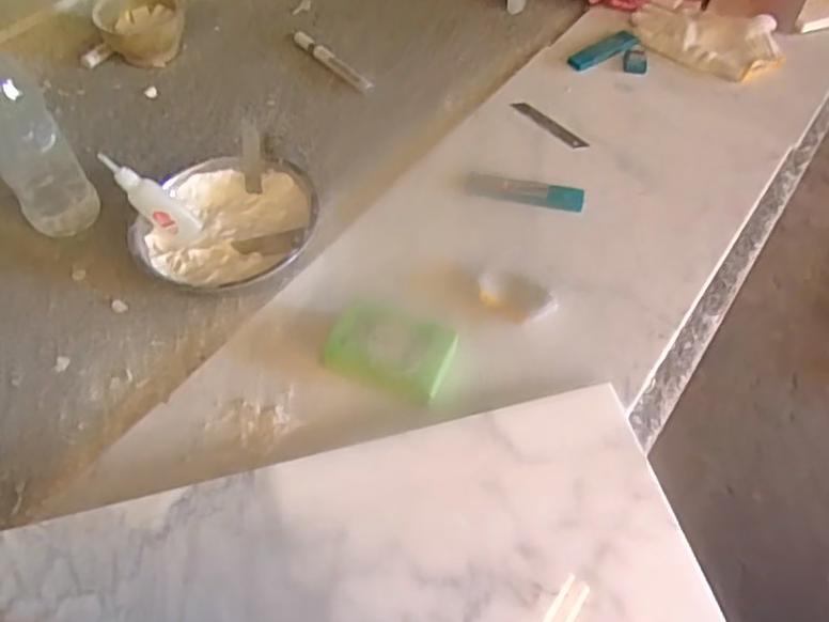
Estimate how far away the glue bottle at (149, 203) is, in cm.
57.8
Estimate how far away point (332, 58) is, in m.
0.780
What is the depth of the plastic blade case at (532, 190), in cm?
65.2
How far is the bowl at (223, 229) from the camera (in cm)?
60.1
